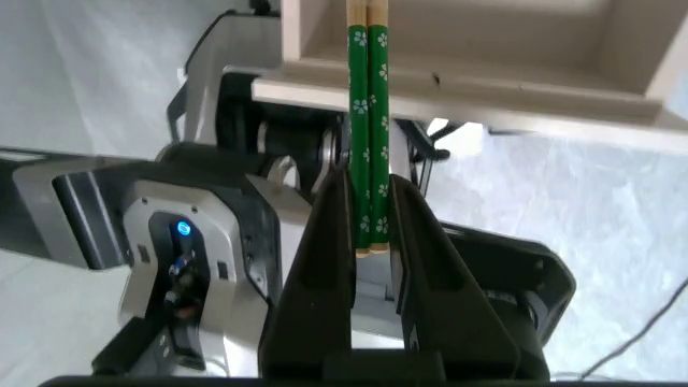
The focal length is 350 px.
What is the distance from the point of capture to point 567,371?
46.74 inches

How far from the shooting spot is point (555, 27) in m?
0.403

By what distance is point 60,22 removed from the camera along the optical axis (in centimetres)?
92.1

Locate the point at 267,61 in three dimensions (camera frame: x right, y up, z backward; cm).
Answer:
(-13.9, 24.3, -64.7)

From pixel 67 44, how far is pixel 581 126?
1.214 metres

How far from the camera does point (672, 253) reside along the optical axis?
0.851 m

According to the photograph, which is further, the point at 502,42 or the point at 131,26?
the point at 131,26

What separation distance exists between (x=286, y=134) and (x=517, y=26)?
1.512 ft

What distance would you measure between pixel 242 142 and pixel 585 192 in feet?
2.622

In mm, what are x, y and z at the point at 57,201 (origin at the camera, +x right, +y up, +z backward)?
(-305, -9, -372)

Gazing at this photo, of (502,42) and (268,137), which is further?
(268,137)

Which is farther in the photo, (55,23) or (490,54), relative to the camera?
(55,23)

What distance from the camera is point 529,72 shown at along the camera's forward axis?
0.382 metres

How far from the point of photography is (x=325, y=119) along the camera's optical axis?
2.402ft

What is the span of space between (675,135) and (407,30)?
0.291 metres

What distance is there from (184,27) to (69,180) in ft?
2.062

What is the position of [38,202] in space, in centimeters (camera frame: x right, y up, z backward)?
(-33.3, -1.1, -38.2)

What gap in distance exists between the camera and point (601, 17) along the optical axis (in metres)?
0.387

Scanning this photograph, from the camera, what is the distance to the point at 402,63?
39.1 cm

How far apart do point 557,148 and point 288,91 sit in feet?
2.321

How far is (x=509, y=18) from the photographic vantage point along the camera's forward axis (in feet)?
1.349
